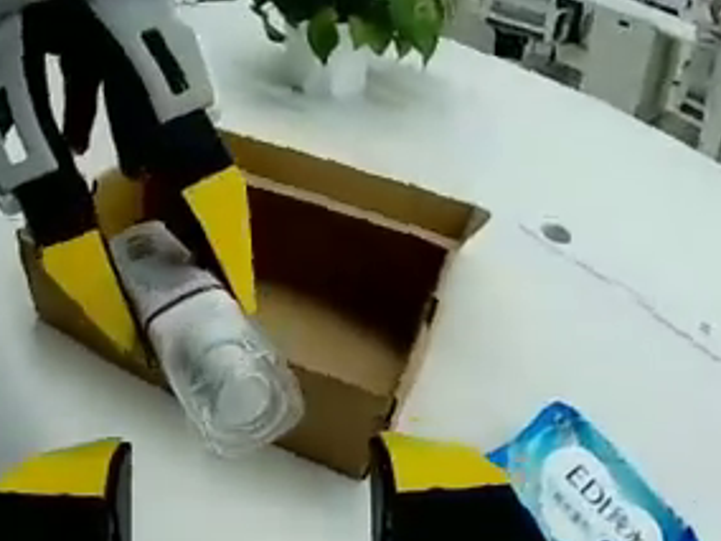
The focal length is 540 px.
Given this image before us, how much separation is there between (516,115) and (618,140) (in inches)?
7.81

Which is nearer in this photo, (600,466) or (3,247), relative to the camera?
(600,466)

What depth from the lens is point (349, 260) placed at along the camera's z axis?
43.7 centimetres

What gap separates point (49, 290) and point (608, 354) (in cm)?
47.9

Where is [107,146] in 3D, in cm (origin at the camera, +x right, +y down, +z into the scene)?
(-32.7, -16.1, 63.0)

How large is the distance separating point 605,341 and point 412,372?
0.783 feet

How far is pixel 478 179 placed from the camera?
0.678 meters

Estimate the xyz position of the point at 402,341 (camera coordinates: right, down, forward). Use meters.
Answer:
(0.035, 0.058, 0.433)

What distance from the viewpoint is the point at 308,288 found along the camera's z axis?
469 mm

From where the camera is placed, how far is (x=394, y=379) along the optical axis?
1.318 feet

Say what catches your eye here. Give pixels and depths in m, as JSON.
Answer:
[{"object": "open brown cardboard shoe box", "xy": [328, 290], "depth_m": 0.462}]

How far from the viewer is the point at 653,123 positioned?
116.54 inches

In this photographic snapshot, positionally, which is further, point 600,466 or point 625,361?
point 625,361

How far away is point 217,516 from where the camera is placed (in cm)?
29.7

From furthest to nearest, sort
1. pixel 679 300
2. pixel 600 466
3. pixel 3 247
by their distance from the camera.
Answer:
pixel 679 300 > pixel 3 247 > pixel 600 466

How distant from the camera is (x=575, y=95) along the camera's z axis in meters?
1.024

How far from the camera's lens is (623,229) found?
0.630 meters

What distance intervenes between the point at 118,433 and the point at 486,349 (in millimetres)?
297
